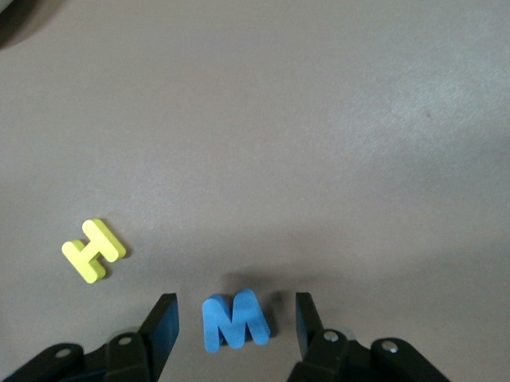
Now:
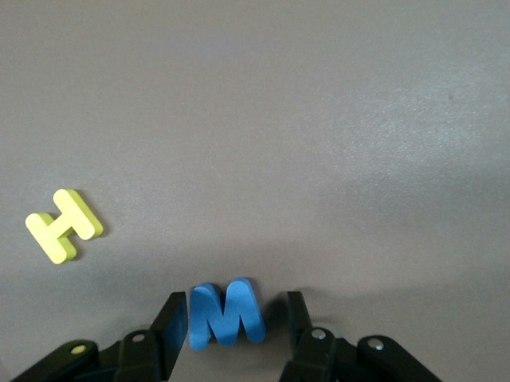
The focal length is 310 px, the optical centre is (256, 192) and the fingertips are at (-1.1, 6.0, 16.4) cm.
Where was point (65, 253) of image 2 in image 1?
[96, 273]
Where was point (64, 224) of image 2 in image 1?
[93, 249]
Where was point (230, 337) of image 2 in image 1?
[239, 340]
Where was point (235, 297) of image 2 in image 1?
[242, 305]
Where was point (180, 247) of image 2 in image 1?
[192, 263]
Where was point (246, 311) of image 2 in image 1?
[252, 317]
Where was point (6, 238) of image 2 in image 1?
[48, 262]
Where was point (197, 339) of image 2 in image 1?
[210, 343]
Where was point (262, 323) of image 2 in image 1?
[266, 326]
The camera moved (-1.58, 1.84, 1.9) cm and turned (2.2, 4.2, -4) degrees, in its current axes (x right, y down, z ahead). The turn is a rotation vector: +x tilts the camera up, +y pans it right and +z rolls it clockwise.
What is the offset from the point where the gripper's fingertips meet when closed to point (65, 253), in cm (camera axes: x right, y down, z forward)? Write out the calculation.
Same point in image 1: (96, 273)
Lens distortion: small
With the camera's turn undone = (96, 273) rotated by (-2.2, -4.2, 4) degrees = (58, 277)
Disparity in y = 277 - 253 = 24 px
Pixels from centre = 277 - 192 = 85 px
Depth = (focal length * move down - pixels from centre * move ahead) / disparity = (310 * 1.84 - 85 * 1.9) / 24 = (570.4 - 161.5) / 24 = 408.9 / 24 = 17.0 cm
Right of the camera = (x - centre x) * depth / focal length = (65 - 256) * 17.0 / 310 = -10.5 cm
Down from the camera = (y - centre y) * depth / focal length = (253 - 192) * 17.0 / 310 = 3.3 cm
Offset = (right, down, depth) - fingertips = (-10.5, 3.3, 17.0) - (-1.1, 6.0, 16.4) = (-9.4, -2.7, 0.6) cm
Would the fingertips close on that exact spot? no
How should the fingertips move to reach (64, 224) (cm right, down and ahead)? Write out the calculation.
Same point in image 1: (93, 249)
Lens distortion: small
With the camera's turn undone = (93, 249) rotated by (-2.2, -4.2, 4) degrees = (57, 251)
Disparity in y = 251 - 224 = 27 px
Pixels from centre = 251 - 192 = 59 px
Depth = (focal length * move down - pixels from centre * move ahead) / disparity = (310 * 1.84 - 59 * 1.9) / 27 = (570.4 - 112.1) / 27 = 458.3 / 27 = 17.0 cm
Right of the camera ~ -10.7 cm
Down from the camera ~ 1.8 cm
Offset = (right, down, depth) - fingertips = (-10.7, 1.8, 17.0) - (-1.1, 6.0, 16.4) = (-9.6, -4.2, 0.6) cm
Would the fingertips close on that exact spot? no
